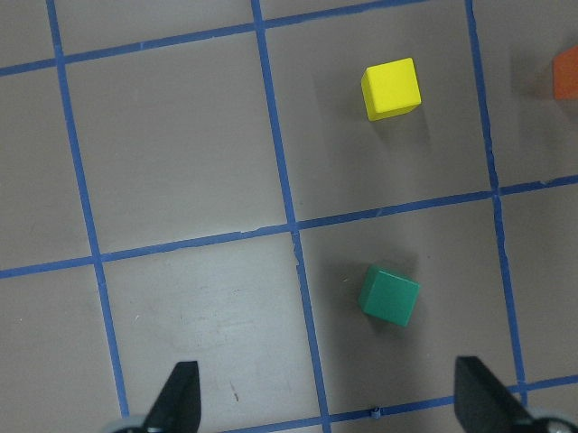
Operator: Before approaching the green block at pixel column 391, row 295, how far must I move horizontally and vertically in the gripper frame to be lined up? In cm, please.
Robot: Move the gripper 9.2 centimeters to the right and 5.7 centimeters down.
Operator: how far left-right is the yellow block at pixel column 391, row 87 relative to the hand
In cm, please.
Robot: About 9.0 centimeters to the right.
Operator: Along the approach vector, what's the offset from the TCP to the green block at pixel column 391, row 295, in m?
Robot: Roughly 0.283 meters.
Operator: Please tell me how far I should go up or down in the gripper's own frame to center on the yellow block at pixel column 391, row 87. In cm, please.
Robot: It's 16.2 centimeters up.
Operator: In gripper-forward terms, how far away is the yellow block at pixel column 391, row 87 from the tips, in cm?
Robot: Around 30.1 centimeters to go.
